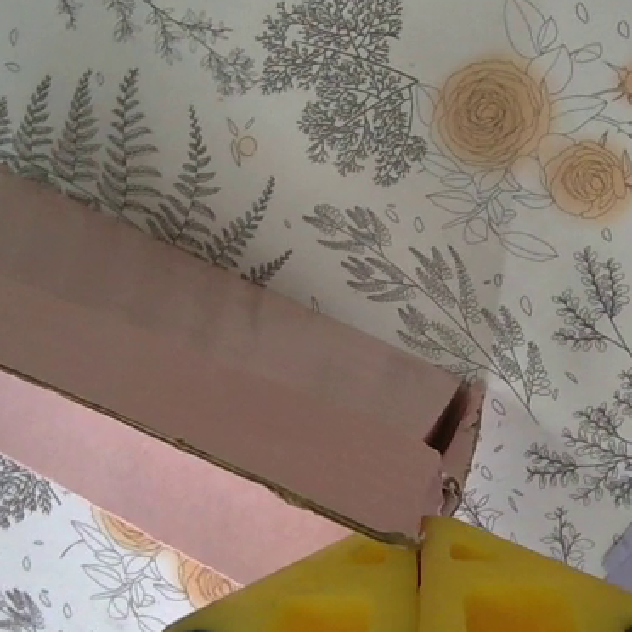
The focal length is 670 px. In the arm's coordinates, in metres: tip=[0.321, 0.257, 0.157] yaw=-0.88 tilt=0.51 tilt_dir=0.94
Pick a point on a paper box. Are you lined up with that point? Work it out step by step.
Paper box: at (252, 428)
Spot straight below the gripper: (469, 423)
Gap right in the image ~ -0.029 m
Gap up in the image ~ 0.016 m
Image right, in the arm's axes = (cos(yaw), sin(yaw)) = (cos(-0.88), sin(-0.88)) = (0.637, -0.771)
Image up, in the arm's axes = (-sin(yaw), cos(yaw)) = (0.771, 0.637)
Move = gap right * image right + gap up * image up = -0.029 * (0.637, -0.771) + 0.016 * (0.771, 0.637) = (-0.006, 0.033) m
New position = tip + move = (0.321, 0.257) + (-0.006, 0.033) = (0.315, 0.290) m
Distance to move = sqrt((-0.006)**2 + 0.033**2) = 0.034 m
Lined up (within 0.02 m)? 0.034 >= 0.02, so no
